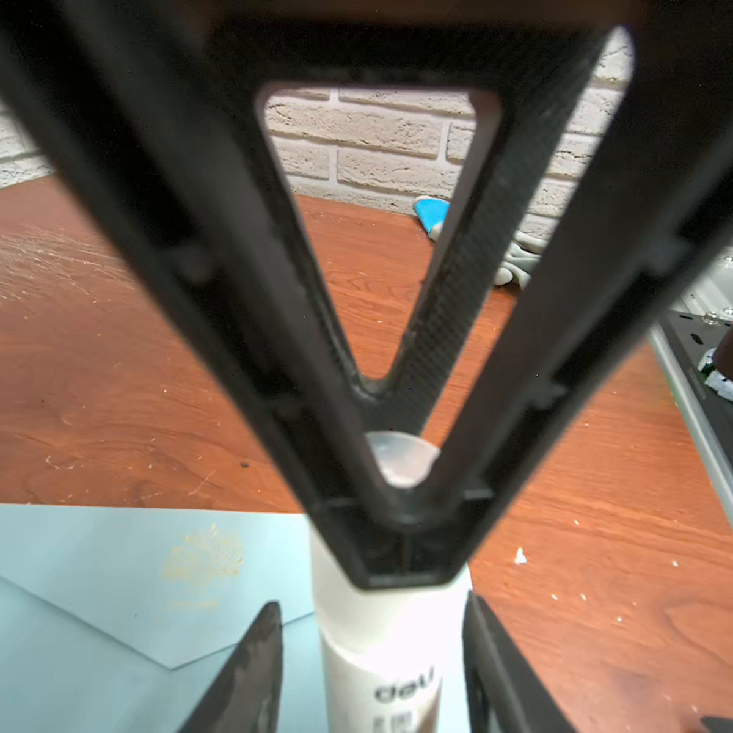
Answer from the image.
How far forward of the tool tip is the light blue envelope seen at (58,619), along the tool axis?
Approximately 3.8 centimeters

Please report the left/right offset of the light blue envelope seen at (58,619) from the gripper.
Left 11.5 centimeters

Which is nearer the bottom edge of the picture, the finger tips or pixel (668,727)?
Pixel (668,727)

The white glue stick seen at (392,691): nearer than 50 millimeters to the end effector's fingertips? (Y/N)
Y

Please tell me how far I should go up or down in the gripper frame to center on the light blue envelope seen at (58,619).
Down 5.2 centimeters

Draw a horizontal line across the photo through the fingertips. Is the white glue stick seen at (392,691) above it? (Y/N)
N

